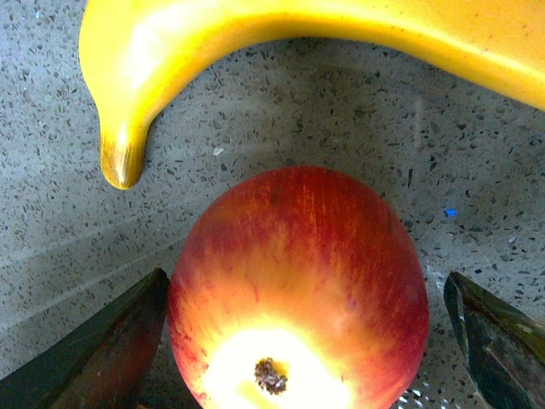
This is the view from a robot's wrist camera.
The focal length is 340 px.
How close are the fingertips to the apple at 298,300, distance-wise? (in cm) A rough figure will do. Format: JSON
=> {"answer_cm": 4}
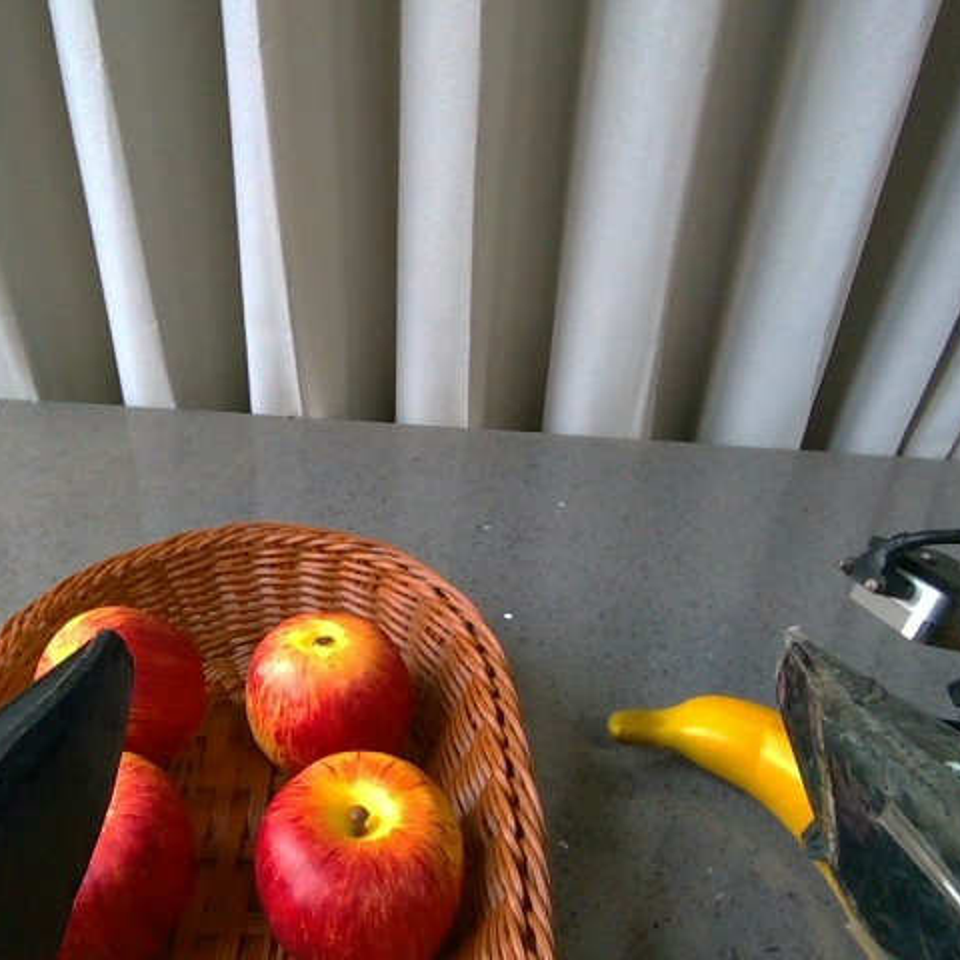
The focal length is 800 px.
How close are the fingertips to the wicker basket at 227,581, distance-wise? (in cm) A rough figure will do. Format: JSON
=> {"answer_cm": 34}
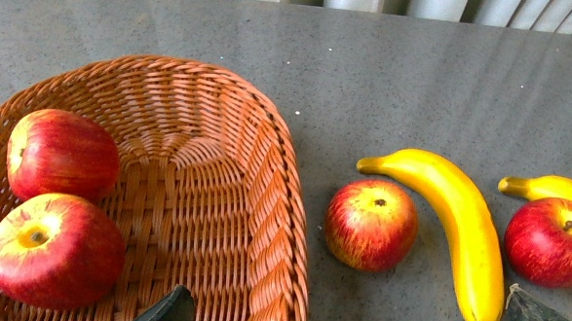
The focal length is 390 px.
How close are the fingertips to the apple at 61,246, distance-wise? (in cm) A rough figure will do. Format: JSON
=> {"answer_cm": 19}
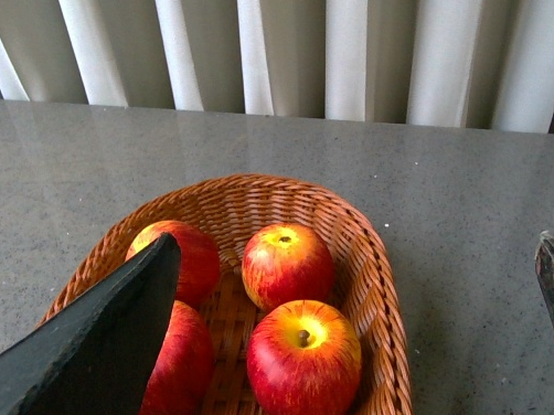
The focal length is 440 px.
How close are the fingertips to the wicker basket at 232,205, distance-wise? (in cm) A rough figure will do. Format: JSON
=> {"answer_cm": 34}
